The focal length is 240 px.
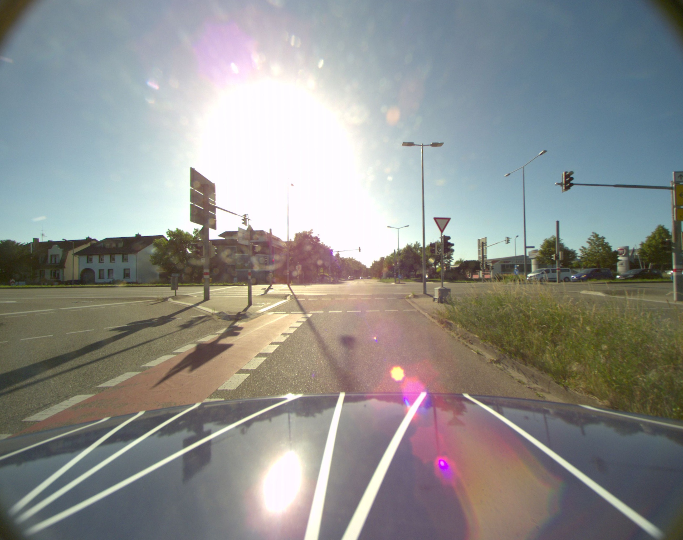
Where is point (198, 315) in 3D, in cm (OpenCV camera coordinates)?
(-556, 166, 927)

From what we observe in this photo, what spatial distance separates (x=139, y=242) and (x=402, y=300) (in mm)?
57708

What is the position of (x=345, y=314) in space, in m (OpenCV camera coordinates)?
(0.10, 1.59, 9.02)

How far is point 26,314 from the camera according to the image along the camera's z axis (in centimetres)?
1004

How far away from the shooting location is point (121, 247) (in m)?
47.8

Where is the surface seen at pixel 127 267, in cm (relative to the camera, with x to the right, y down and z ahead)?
(-4192, -100, 4666)

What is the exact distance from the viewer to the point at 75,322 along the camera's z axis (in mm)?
8395

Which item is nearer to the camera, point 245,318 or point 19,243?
point 245,318

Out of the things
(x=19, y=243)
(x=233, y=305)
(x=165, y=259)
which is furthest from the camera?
(x=19, y=243)

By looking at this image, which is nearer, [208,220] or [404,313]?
[404,313]

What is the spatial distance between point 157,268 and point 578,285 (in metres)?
66.2

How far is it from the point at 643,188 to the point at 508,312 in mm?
12807

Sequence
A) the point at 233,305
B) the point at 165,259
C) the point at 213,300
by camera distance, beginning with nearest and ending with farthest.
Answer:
the point at 233,305 < the point at 213,300 < the point at 165,259

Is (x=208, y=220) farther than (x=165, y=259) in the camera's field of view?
No

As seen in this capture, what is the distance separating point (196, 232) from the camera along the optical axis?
4660 centimetres

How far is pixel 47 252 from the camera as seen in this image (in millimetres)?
51164

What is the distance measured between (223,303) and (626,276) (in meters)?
40.1

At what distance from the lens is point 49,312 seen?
10489 millimetres

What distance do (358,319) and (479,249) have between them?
121ft

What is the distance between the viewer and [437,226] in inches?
432

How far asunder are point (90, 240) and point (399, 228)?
2677 inches

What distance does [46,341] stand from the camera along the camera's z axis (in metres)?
6.20

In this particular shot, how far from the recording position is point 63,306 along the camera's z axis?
39.9ft
